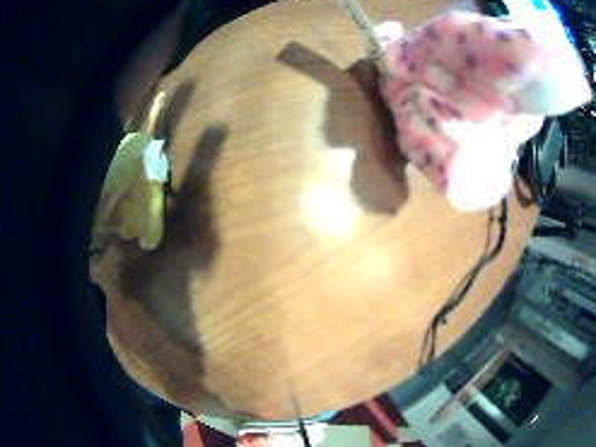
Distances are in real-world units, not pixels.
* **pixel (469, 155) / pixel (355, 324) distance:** 5.8 inches.
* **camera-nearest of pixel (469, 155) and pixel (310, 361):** Pixel (469, 155).
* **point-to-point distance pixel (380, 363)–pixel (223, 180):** 8.9 inches.
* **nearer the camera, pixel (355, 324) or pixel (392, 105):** Pixel (392, 105).
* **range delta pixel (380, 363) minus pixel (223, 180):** 2.0 inches.
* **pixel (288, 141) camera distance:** 4.0 inches.
